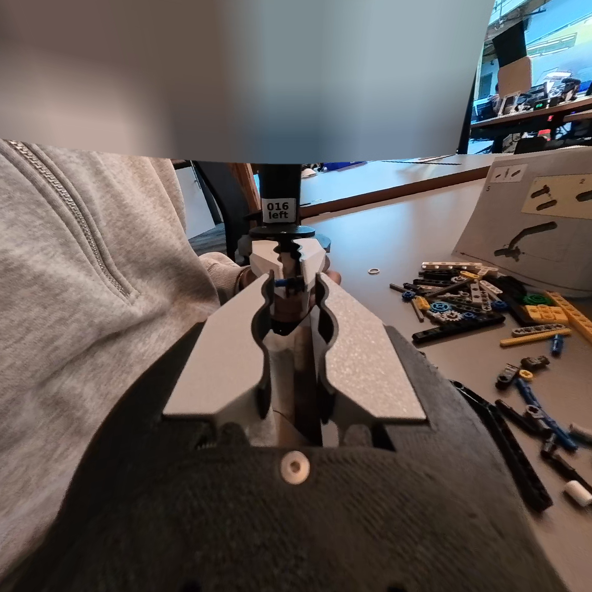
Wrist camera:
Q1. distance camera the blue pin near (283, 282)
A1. 15.9 cm

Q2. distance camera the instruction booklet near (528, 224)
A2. 27.3 cm

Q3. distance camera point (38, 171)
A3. 11.4 cm

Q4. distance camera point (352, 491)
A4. 4.7 cm

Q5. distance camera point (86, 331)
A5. 13.0 cm

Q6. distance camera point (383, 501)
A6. 4.5 cm

